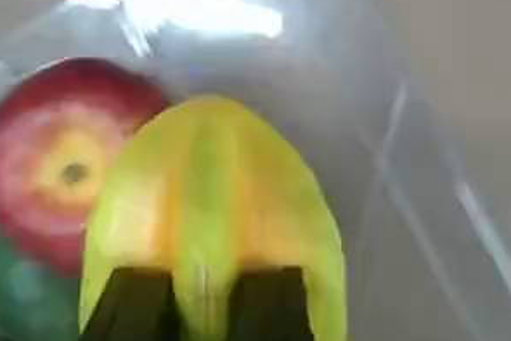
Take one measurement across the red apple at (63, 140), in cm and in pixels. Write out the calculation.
Actual size ≈ 6.9 cm
Opposite edges: (12, 238), (105, 62)
Size in pixels = √((105 − 12)² + (238 − 62)²) = 199 px
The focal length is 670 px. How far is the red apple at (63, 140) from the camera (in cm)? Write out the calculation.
Distance from the camera = focal length × actual size ÷ size in pixels = 670 × 6.9 ÷ 199 = 23.2 cm
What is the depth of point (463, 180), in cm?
39.8
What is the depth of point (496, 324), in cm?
40.6
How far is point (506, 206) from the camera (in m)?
0.401
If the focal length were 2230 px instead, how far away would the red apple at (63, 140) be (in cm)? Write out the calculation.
Distance from the camera = focal length × actual size ÷ size in pixels = 2230 × 6.9 ÷ 199 = 77.3 cm
